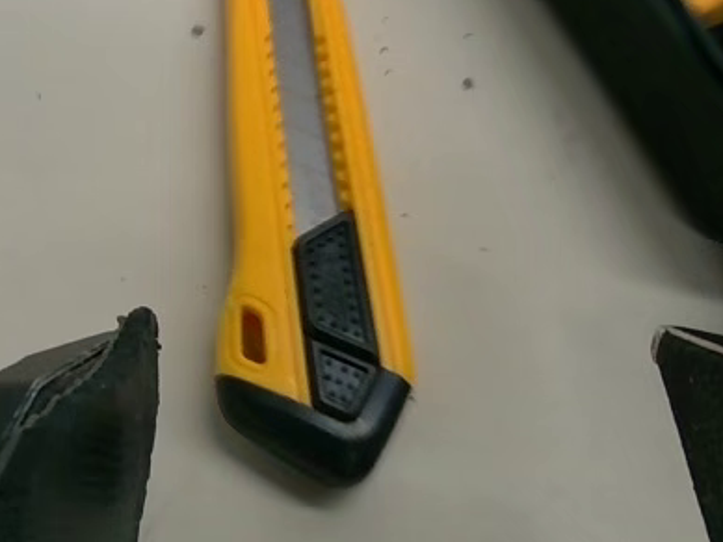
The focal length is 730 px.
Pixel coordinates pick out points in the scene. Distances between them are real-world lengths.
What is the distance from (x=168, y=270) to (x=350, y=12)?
7.5 cm

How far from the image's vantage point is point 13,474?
0.06 m

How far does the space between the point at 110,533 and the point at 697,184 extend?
0.453 feet

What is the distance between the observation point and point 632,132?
16.6 cm

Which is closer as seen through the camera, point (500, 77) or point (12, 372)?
point (12, 372)

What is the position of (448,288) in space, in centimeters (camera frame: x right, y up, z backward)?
(1.6, -0.3, -13.6)

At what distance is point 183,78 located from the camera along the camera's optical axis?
14.8 centimetres

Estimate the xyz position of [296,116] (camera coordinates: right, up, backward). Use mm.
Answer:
(-13, 30, -143)

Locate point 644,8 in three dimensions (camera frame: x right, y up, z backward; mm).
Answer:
(62, 58, -162)

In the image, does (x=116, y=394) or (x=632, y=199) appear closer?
(x=116, y=394)

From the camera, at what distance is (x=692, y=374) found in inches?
3.54

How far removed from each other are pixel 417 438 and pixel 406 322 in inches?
0.83

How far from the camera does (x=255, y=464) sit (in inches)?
4.57

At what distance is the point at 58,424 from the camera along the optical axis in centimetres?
6.6

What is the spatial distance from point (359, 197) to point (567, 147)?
0.05 metres

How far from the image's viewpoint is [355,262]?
12.9cm

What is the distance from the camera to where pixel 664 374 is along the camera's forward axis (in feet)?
0.32

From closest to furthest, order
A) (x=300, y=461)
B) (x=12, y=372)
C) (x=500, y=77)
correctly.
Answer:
1. (x=12, y=372)
2. (x=300, y=461)
3. (x=500, y=77)

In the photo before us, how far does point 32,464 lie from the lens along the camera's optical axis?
0.06m

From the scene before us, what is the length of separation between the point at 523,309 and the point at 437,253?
1.9cm

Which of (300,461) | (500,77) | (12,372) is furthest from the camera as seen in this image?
(500,77)
